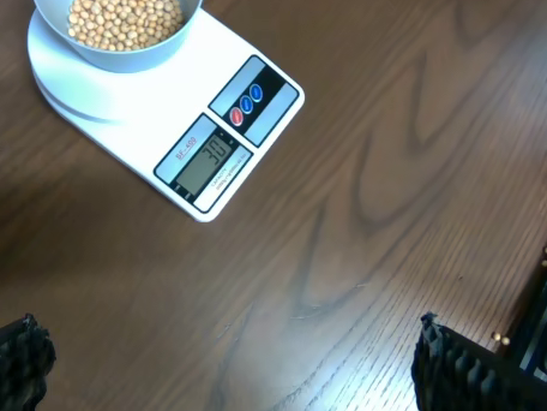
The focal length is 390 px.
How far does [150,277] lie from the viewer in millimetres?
304

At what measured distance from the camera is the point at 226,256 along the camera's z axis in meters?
0.321

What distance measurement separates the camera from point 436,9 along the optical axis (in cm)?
42.9

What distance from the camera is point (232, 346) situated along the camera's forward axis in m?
0.306

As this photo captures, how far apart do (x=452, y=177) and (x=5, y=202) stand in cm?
39.5

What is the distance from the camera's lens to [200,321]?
12.02 inches

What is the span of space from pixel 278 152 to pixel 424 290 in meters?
0.175

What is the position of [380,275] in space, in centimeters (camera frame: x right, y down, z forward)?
(9.2, 6.1, 34.7)

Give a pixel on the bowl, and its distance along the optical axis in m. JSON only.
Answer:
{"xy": [119, 57], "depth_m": 0.259}

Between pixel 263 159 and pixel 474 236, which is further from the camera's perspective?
pixel 474 236

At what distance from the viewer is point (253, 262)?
0.325 meters

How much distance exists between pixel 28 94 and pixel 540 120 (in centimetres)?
49.3

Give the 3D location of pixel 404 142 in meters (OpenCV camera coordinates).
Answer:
(0.123, -0.060, 0.383)

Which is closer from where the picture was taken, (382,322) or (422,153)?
(382,322)

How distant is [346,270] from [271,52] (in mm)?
215

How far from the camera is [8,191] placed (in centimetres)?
29.4

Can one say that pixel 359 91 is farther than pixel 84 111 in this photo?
Yes

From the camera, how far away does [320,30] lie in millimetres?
393
